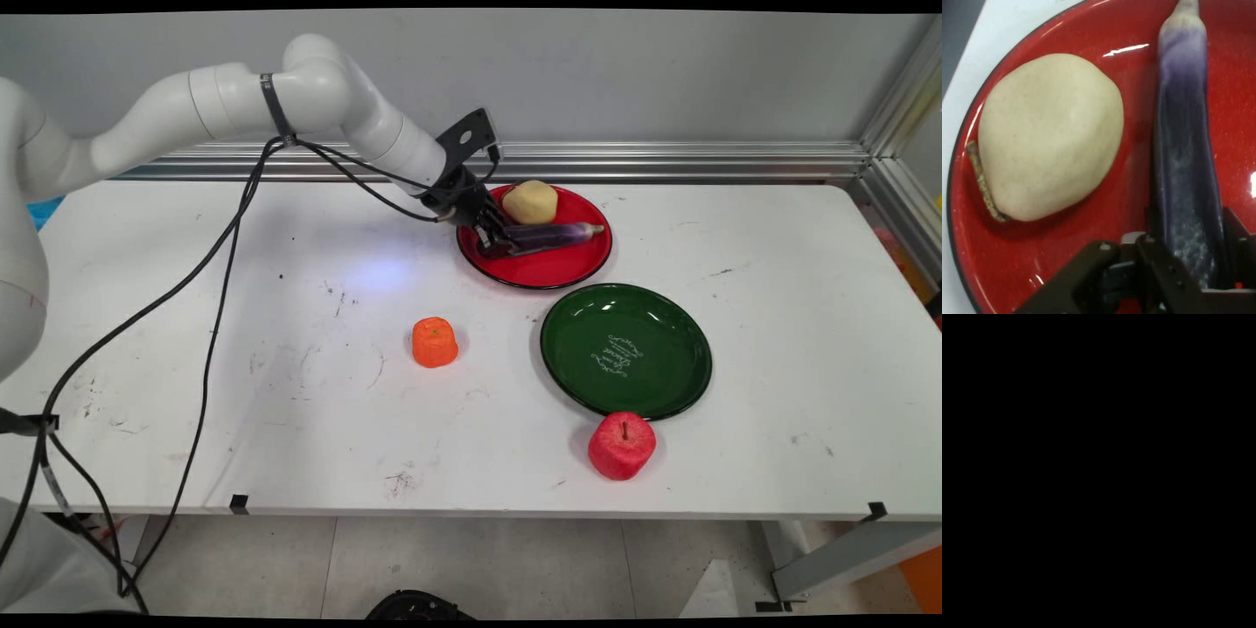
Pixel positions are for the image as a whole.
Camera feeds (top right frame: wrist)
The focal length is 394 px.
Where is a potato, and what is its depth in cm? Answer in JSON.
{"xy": [1047, 134], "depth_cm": 18.3}
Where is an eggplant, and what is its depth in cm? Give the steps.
Pixel: (1185, 158)
Opposite edges: (1153, 147), (1209, 142)
Apparent size = sqrt((1209 - 1153)^2 + (147 - 142)^2) = 56 px
Real size: about 2.8 cm
Depth = focal length * real size / apparent size = 394 * 2.8 / 56 = 19.7 cm
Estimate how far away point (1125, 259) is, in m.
0.13
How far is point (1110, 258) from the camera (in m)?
0.13
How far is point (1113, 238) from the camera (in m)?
0.22
